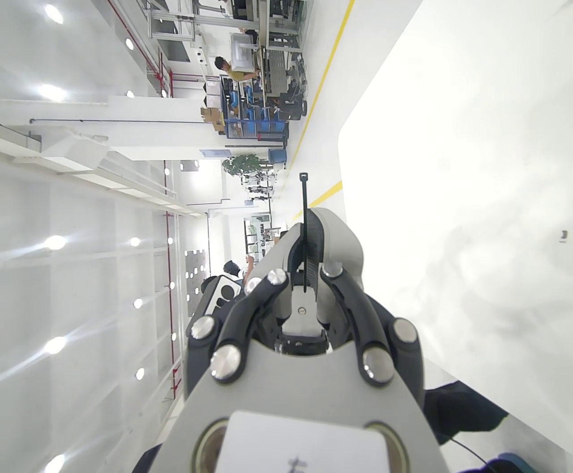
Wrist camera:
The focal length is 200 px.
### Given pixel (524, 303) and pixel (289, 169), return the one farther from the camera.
Comparing pixel (524, 303) with pixel (289, 169), the object at greater depth is pixel (289, 169).

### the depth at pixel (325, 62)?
The range from the camera to pixel (325, 62) is 8.1 feet.

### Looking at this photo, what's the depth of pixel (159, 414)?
Relative to the camera, pixel (159, 414) sits at a depth of 16.4 feet.

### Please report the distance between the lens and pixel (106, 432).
Pixel (106, 432) lies at roughly 12.1 feet from the camera.

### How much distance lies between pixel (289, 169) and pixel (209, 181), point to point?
The direct distance between pixel (289, 169) and pixel (209, 181) works out to 10.9 feet.

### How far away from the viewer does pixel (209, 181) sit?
The scene depth at pixel (209, 181) is 22.2 feet.

